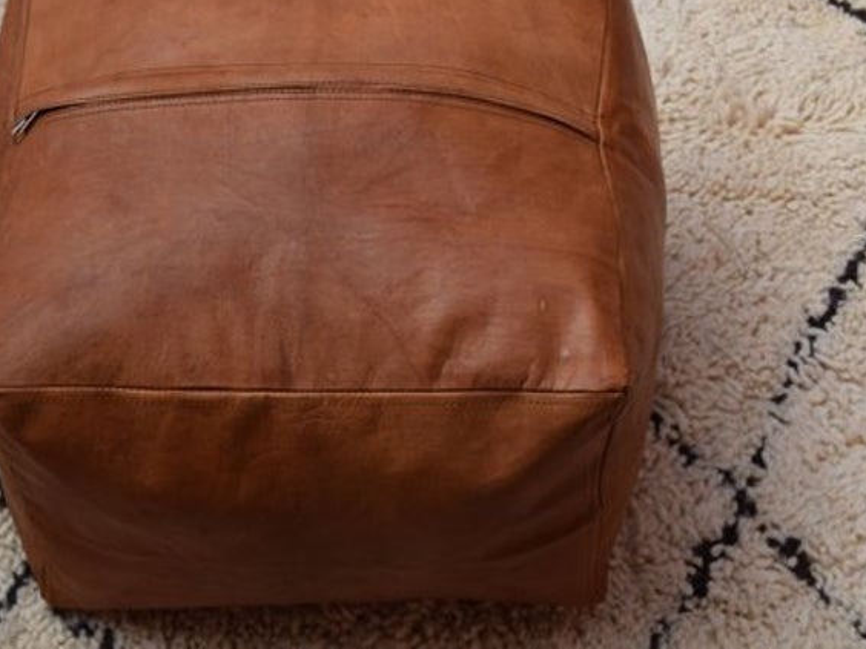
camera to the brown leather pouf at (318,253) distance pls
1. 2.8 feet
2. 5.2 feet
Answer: 2
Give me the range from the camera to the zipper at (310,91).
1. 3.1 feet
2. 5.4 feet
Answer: 2
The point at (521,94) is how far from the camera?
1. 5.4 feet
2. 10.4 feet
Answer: 1
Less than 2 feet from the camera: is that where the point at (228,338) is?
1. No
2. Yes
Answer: 1
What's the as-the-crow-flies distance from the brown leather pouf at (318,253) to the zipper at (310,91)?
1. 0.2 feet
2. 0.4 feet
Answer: 2
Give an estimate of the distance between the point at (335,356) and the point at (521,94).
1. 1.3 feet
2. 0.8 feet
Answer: 2
